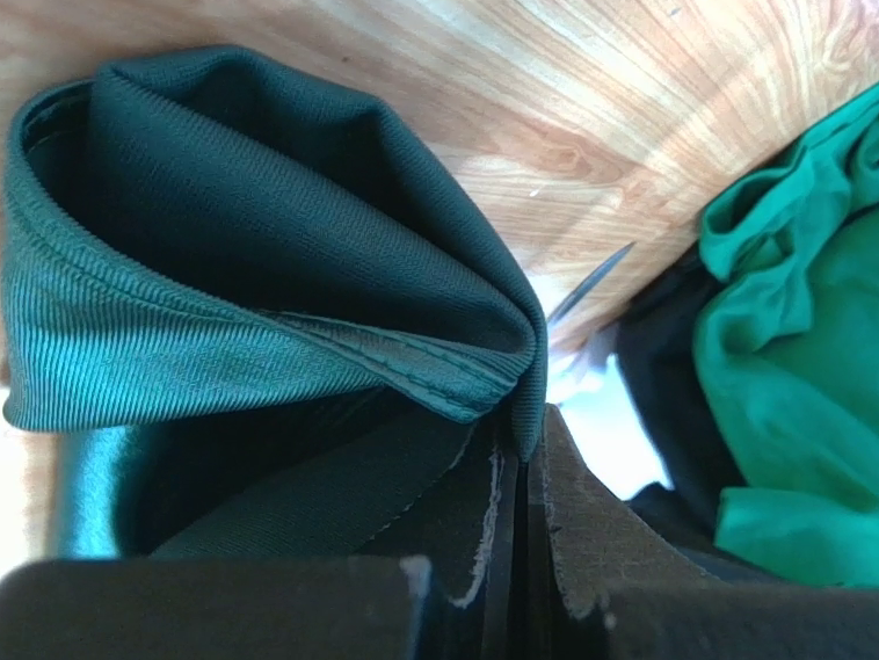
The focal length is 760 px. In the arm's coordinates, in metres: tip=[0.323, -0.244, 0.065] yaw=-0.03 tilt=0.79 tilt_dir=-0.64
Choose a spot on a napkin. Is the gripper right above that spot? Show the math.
Napkin: at (242, 281)
Going straight down, the gripper lands at: (365, 208)
Gap right in the image ≈ -0.024 m
Gap up in the image ≈ 0.046 m (measured in the arm's xy plane; from this camera angle, the point appears below the landing spot)
Image right, in the arm's axes = (cos(yaw), sin(yaw)) = (cos(-0.03), sin(-0.03)) = (1.000, -0.030)
Image up, in the arm's axes = (-sin(yaw), cos(yaw)) = (0.030, 1.000)
Move = gap right × image right + gap up × image up = -0.024 × (1.000, -0.030) + 0.046 × (0.030, 1.000) = (-0.023, 0.047) m
Target = tip + move = (0.323, -0.244) + (-0.023, 0.047) = (0.300, -0.197) m
Length of the move = √((-0.023)² + 0.047²) = 0.052 m
Lined up (within 0.02 m)? 0.052 ≥ 0.02, so no
